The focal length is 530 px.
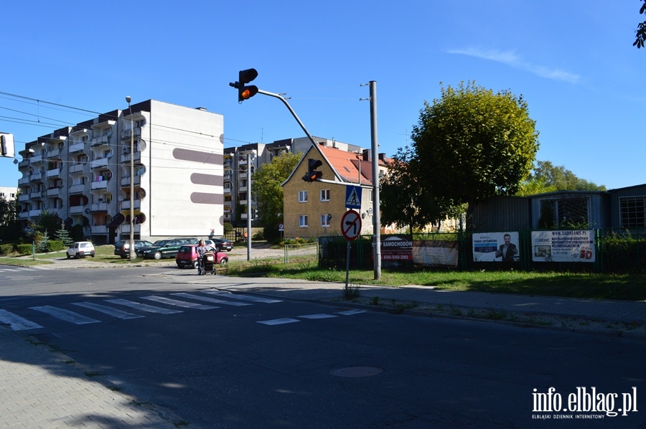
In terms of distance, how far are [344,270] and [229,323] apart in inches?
492

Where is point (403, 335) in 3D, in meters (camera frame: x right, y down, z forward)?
(1.45, 2.19, 9.52)

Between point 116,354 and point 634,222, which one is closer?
point 116,354

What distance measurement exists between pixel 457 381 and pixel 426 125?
21.3 metres

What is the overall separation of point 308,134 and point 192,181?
165ft

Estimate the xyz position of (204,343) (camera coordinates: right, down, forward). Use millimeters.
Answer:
(-2065, 2253, 9195)

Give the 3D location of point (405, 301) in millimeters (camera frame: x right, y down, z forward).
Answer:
(2115, 2245, 13531)

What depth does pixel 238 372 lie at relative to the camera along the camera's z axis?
7203 mm

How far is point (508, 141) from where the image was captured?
2489 cm

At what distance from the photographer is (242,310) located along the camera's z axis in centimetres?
1313

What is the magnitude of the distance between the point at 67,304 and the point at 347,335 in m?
9.53

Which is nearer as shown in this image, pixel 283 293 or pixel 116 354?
pixel 116 354

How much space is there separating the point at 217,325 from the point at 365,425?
6.56 metres

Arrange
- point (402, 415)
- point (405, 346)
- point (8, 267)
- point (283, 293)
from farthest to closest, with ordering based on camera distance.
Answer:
point (8, 267), point (283, 293), point (405, 346), point (402, 415)

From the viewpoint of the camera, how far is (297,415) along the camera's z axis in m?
5.38

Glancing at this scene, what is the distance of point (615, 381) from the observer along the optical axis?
6270mm

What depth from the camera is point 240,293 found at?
1738cm

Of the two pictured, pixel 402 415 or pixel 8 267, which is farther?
pixel 8 267

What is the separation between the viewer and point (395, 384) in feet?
21.0

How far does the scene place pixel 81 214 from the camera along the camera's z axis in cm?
6988

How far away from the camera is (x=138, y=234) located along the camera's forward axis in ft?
194

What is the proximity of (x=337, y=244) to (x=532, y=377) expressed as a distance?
60.6 ft

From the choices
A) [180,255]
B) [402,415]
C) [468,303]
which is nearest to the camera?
[402,415]
